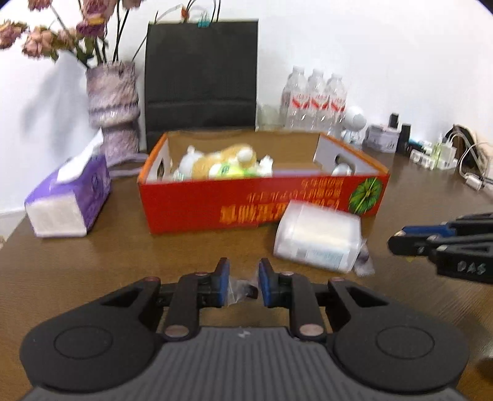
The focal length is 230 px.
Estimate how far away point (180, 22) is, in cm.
37.3
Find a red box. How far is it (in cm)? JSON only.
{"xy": [190, 205], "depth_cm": 24.5}
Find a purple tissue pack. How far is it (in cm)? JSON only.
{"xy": [59, 209], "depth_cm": 22.1}
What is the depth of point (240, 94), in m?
0.47
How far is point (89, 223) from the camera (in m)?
0.26
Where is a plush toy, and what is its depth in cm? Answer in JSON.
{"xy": [237, 160], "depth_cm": 32.8}
